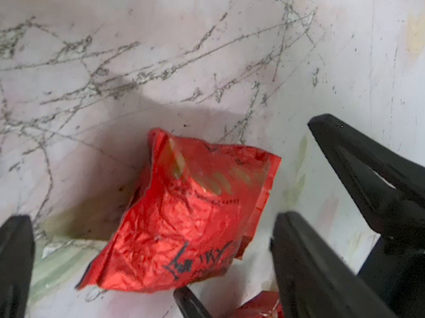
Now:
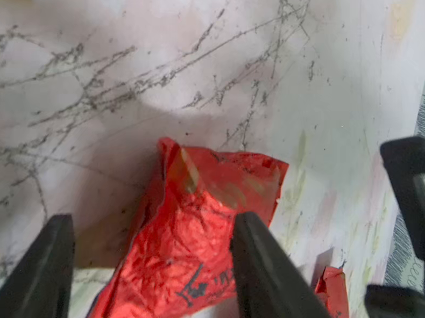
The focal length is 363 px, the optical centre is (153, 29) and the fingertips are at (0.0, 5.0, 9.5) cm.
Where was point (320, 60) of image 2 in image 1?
[325, 68]
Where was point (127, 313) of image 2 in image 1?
[118, 281]
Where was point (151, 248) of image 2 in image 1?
[141, 225]
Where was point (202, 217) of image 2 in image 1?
[187, 200]
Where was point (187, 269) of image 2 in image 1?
[173, 246]
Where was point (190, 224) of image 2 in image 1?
[176, 206]
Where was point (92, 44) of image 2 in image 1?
[99, 37]
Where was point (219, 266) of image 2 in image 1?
[203, 245]
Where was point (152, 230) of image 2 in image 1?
[142, 209]
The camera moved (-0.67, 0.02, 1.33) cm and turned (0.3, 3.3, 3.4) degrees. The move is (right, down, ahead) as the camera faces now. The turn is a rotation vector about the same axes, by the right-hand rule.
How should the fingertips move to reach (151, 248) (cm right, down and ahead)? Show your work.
Match in image 1: (141, 225)
Lens distortion: small
With the camera's turn undone = (141, 225) rotated by (-0.3, -3.3, -3.4) degrees = (132, 229)
Disparity in x = 132 - 151 = -19 px
Pixels from centre = 132 - 153 = -21 px
Depth = (focal length · move right - pixels from centre · move ahead) / disparity = (363 · (-0.67) - (-21) · 1.33) / (-19) = (-243.21 - (-27.93)) / (-19) = -215.28 / (-19) = 11.3 cm
Right of the camera ≈ -0.1 cm
Down from the camera ≈ 6.4 cm
From the fingertips = (right, down, depth) - fingertips = (-0.1, 6.4, 11.3) - (0.0, 5.0, 9.5) = (-0.1, 1.4, 1.8) cm
Between the fingers? no
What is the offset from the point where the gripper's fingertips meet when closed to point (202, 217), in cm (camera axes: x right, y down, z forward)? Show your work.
Match in image 1: (187, 200)
Lens distortion: small
With the camera's turn undone = (187, 200) rotated by (-0.3, -3.3, -3.4) degrees = (176, 200)
Disparity in x = 176 - 202 = -26 px
Pixels from centre = 176 - 153 = 23 px
Depth = (focal length · move right - pixels from centre · move ahead) / disparity = (363 · (-0.67) - 23 · 1.33) / (-26) = (-243.21 - 30.59) / (-26) = -273.8 / (-26) = 10.5 cm
Right of the camera ≈ 1.4 cm
Down from the camera ≈ 5.1 cm
From the fingertips = (right, down, depth) - fingertips = (1.4, 5.1, 10.5) - (0.0, 5.0, 9.5) = (1.4, 0.1, 1.0) cm
Between the fingers? maybe
